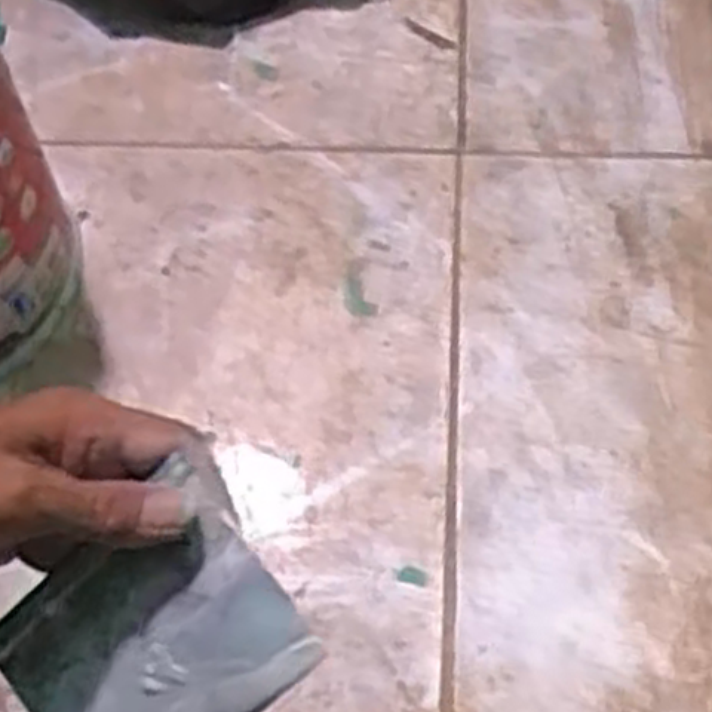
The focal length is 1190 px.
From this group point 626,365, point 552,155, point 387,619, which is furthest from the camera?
point 552,155

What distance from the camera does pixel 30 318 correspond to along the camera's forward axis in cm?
64.1

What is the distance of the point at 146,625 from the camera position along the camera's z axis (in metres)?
0.454

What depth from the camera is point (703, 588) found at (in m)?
0.568

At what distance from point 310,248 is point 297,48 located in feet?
0.535

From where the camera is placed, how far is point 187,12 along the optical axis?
79.9cm

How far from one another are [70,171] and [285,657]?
0.398m

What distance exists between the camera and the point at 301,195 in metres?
0.714

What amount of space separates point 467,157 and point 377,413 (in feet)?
0.596

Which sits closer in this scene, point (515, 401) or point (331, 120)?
point (515, 401)

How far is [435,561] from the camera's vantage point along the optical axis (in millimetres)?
586

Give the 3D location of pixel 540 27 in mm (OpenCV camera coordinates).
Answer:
(122, -217, 774)

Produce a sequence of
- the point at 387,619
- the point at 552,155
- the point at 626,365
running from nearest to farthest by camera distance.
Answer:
1. the point at 387,619
2. the point at 626,365
3. the point at 552,155

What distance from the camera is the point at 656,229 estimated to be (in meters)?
0.681

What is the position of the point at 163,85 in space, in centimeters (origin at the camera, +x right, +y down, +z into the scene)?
(-12.2, -17.3, 76.6)

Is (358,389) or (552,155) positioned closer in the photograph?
(358,389)

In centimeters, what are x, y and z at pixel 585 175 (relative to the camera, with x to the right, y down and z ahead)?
(13.8, -10.9, 70.7)

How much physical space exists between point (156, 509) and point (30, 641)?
8.6 cm

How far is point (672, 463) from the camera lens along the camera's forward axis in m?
0.602

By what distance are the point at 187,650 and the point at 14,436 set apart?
0.099 m

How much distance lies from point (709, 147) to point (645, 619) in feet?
0.987

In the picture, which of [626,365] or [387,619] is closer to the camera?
[387,619]

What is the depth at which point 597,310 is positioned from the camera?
0.655 metres
